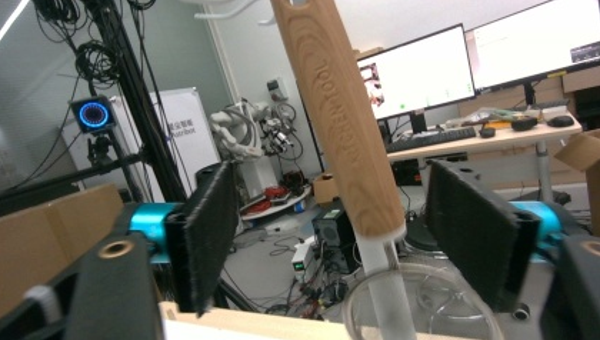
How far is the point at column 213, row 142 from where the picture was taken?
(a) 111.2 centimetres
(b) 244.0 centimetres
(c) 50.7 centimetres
b
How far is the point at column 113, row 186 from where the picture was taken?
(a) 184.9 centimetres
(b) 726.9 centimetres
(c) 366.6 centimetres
a
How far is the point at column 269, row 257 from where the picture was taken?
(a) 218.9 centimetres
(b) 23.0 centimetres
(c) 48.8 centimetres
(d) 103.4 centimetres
a
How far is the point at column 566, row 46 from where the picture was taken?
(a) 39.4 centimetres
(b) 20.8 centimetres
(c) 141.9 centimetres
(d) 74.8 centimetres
c
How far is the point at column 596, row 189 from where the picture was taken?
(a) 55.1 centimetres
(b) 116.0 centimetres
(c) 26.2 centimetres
b
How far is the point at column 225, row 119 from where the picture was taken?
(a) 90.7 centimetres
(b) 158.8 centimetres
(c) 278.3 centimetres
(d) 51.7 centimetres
c
